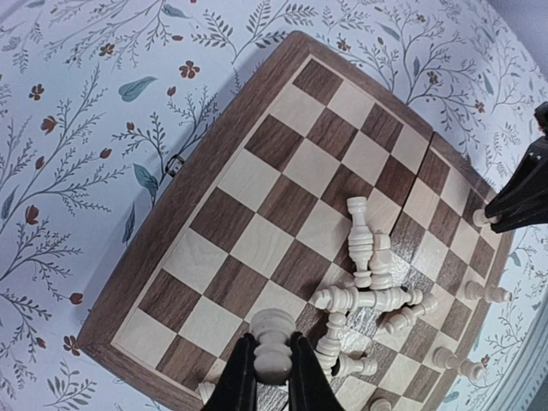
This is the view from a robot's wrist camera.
So how far away from us is point x=214, y=264 in this picture (centimeters)?
Answer: 17.3 cm from the camera.
Depth estimate for point x=336, y=229, please. Give it in centimeters.
Answer: The depth is 18.9 cm.
Which is closer to the camera if you compare point x=188, y=225 and point x=371, y=26?
Answer: The closer one is point x=188, y=225.
